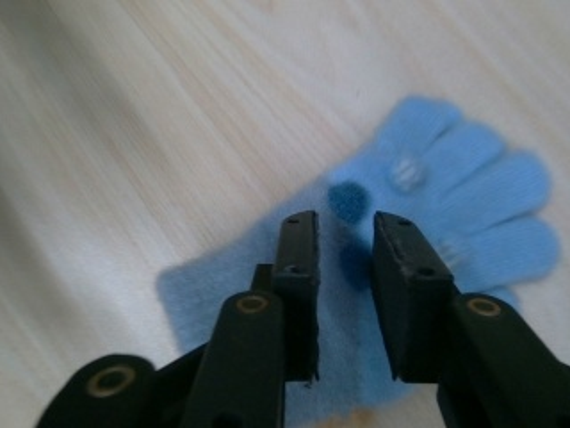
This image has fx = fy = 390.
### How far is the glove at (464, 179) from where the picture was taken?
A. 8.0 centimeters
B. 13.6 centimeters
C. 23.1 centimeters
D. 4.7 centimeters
B

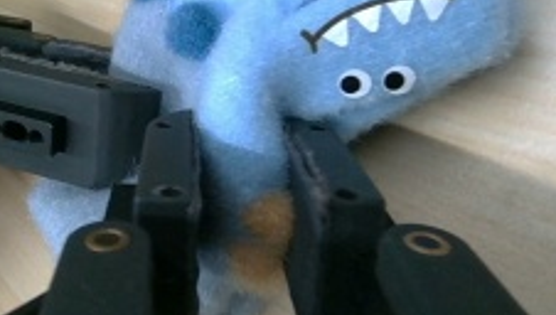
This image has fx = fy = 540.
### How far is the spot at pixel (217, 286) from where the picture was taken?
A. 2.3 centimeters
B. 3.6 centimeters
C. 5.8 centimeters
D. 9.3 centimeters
D

